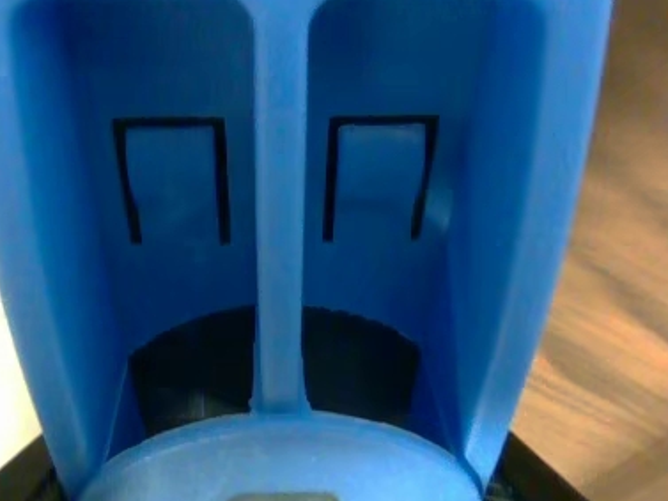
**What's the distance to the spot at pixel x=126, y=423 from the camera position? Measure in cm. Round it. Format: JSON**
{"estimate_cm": 7}

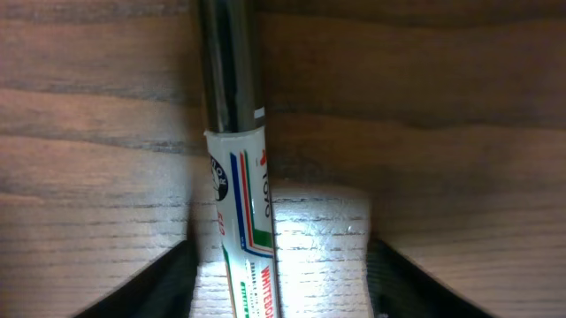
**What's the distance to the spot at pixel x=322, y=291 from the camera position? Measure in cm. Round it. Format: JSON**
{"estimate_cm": 10}

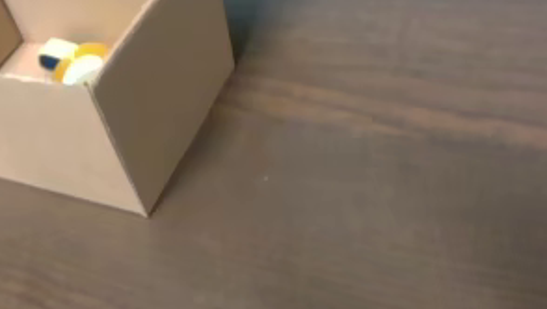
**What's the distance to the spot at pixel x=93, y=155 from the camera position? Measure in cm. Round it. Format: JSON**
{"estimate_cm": 31}

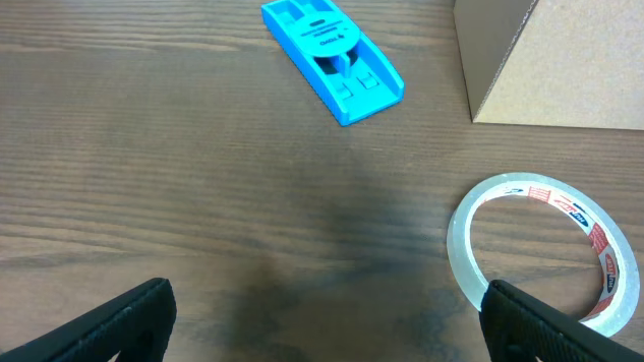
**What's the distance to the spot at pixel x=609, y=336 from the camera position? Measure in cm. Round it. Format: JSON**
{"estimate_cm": 16}

